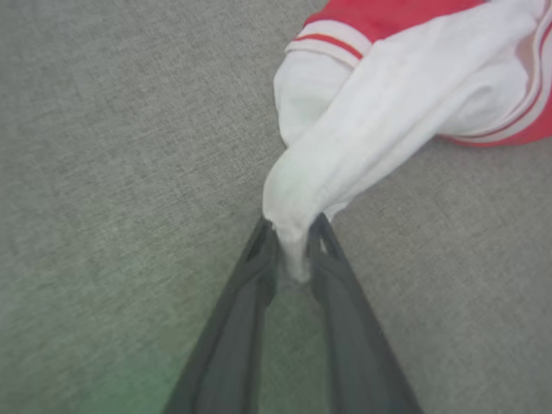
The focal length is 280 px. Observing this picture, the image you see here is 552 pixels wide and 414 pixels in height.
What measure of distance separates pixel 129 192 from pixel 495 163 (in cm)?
14.9

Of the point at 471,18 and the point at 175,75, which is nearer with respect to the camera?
the point at 471,18

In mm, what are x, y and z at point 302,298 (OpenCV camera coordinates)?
(9, 32, 98)

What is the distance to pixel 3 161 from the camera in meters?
0.109

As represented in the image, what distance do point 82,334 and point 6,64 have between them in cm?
11.6

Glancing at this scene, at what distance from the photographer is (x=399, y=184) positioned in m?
0.108

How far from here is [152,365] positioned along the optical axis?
93mm

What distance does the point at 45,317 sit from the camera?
9.6 centimetres

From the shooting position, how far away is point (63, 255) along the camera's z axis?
100 mm

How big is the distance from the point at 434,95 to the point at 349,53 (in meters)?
0.036

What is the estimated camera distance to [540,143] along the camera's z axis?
0.115 m

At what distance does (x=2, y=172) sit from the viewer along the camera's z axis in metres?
0.108

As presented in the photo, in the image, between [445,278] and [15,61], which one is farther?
[15,61]

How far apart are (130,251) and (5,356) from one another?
0.049m

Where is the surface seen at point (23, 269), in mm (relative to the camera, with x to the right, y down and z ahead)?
(-84, 21, 99)

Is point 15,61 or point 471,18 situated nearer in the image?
point 471,18

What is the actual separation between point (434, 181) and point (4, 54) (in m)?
0.190

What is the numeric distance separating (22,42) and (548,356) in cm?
25.5

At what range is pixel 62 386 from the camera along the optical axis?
9.1 centimetres

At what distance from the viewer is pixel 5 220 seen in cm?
10.3

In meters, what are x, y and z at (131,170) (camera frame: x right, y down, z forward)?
(-0.052, -0.013, 0.108)
